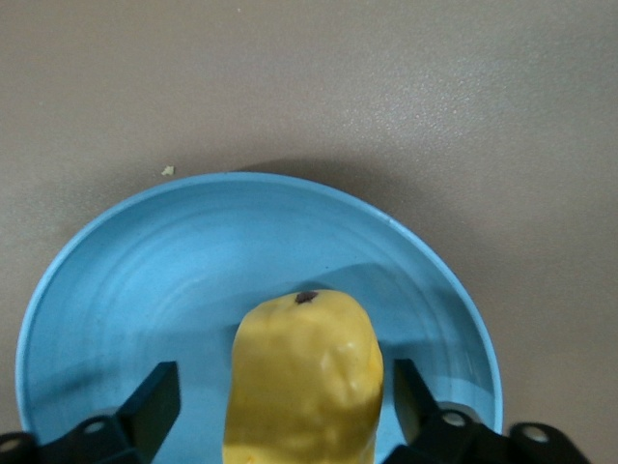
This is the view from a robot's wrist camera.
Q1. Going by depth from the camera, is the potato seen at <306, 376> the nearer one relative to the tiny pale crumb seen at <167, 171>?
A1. yep

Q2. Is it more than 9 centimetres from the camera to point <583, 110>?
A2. yep

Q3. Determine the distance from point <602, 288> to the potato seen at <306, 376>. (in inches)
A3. The distance is about 5.1 inches.

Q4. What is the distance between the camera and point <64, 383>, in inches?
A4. 6.6 inches.

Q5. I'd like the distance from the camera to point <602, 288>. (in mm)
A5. Roughly 155 millimetres.

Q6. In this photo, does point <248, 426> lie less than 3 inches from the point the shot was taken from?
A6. nope

